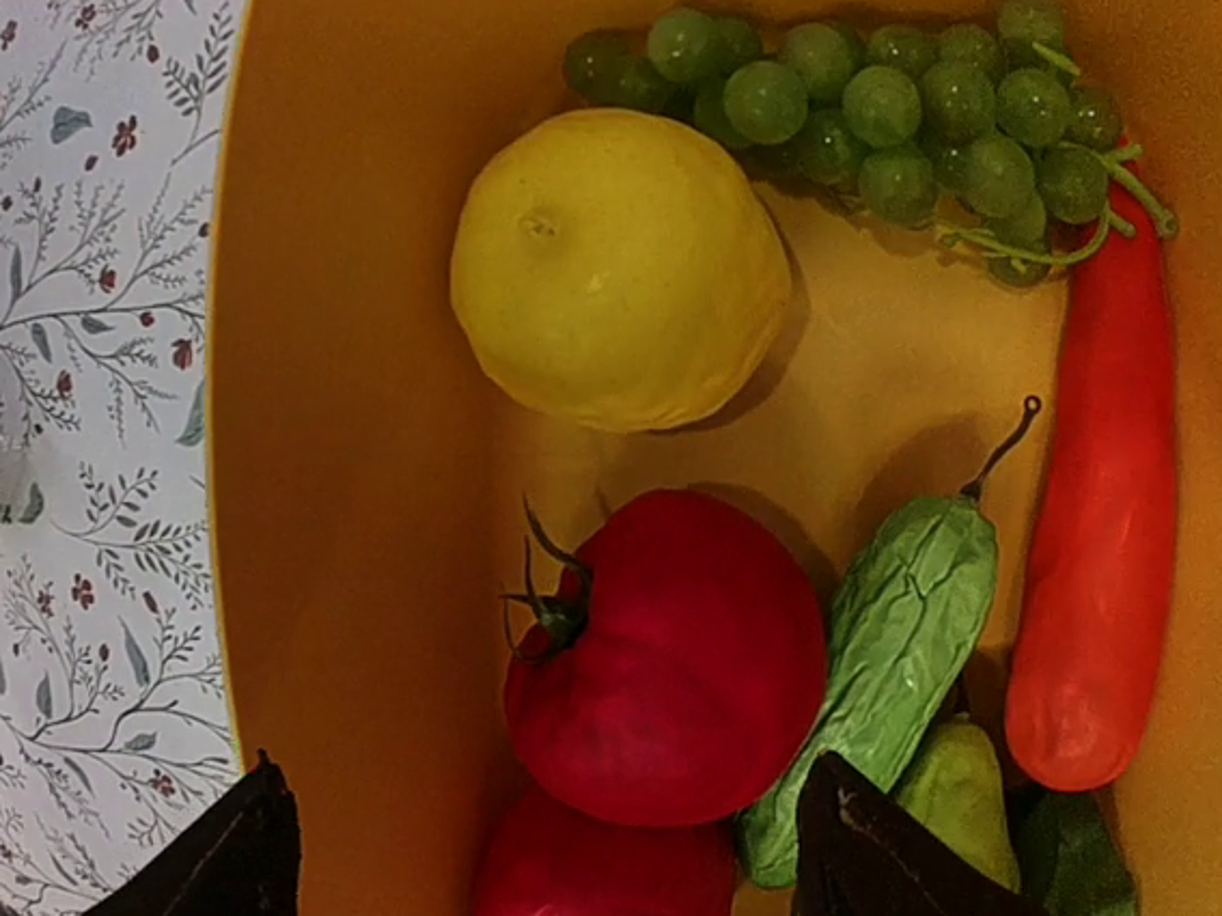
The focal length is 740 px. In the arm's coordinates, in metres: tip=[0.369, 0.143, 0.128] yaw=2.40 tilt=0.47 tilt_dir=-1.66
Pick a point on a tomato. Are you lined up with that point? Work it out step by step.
Tomato: pixel (664, 688)
Spot straight below the gripper: (612, 676)
Gap right in the picture ≈ 0.011 m
Gap up in the picture ≈ -0.001 m
Picture right, in the arm's axes = (cos(yaw), sin(yaw)) = (cos(2.40), sin(2.40)) = (-0.737, 0.675)
Picture up, in the arm's axes = (-sin(yaw), cos(yaw)) = (-0.675, -0.737)
Move = gap right × picture right + gap up × picture up = 0.011 × (-0.737, 0.675) + (-0.001) × (-0.675, -0.737) = (-0.007, 0.008) m
Goal = tip + move = (0.369, 0.143) + (-0.007, 0.008) = (0.362, 0.151) m
Distance to move = √((-0.007)² + 0.008²) = 0.011 m
Lined up (within 0.02 m)? 0.011 < 0.02, so yes
